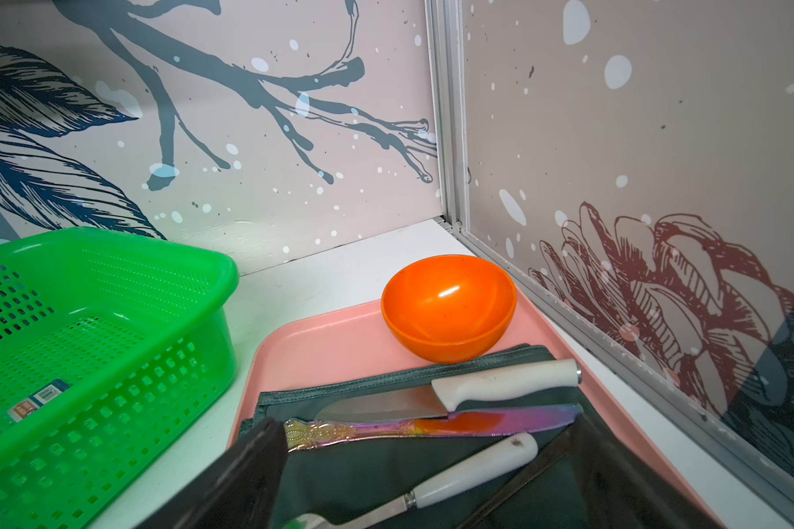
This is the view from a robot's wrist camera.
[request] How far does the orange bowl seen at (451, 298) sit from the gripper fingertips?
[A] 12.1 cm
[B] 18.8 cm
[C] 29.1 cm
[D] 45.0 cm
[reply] B
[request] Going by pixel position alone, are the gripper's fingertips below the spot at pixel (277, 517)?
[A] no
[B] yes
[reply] A
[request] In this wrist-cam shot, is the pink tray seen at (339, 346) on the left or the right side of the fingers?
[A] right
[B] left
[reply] B
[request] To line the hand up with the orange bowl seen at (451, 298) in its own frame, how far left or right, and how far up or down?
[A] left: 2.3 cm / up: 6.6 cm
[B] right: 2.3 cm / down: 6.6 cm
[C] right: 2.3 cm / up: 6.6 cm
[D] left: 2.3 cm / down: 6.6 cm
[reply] B
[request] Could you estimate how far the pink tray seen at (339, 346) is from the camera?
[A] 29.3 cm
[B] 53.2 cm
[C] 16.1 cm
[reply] A
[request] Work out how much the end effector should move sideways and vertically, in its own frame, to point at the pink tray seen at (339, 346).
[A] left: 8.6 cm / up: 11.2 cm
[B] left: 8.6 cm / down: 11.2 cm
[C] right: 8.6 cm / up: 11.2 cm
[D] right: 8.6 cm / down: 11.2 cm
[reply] B
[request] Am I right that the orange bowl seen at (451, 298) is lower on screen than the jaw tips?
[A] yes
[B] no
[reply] B
